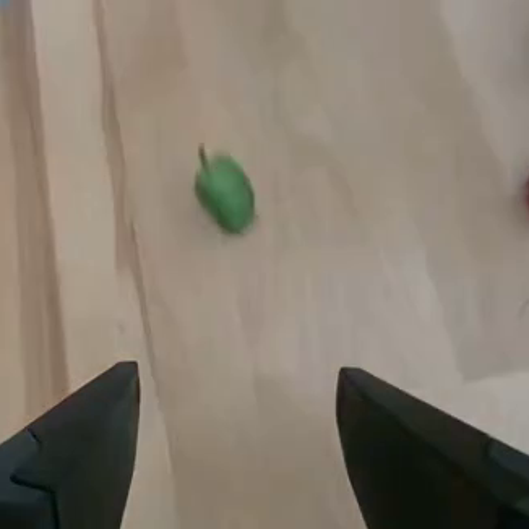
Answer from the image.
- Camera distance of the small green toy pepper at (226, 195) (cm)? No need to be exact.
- 26 cm.
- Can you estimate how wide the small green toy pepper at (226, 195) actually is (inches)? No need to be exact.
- 1 in.
